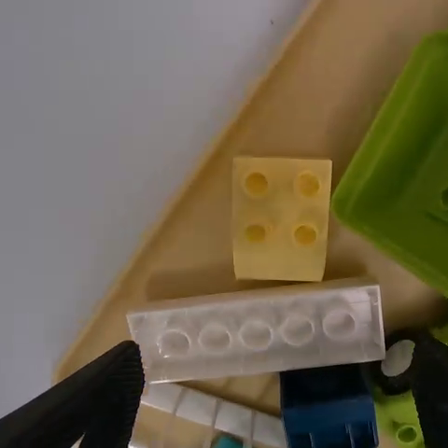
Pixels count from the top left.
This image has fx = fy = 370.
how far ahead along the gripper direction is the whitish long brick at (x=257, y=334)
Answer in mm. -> Estimated 38 millimeters.
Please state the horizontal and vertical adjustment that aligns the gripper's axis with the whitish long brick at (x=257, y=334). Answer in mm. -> To line the gripper up with the whitish long brick at (x=257, y=334) in its own frame, it should move 8 millimeters to the left and 26 millimeters down.
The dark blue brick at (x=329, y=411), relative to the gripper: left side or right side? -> The dark blue brick at (x=329, y=411)? right.
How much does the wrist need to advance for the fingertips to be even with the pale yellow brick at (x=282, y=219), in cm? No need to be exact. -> The pale yellow brick at (x=282, y=219) is 5 centimeters ahead.
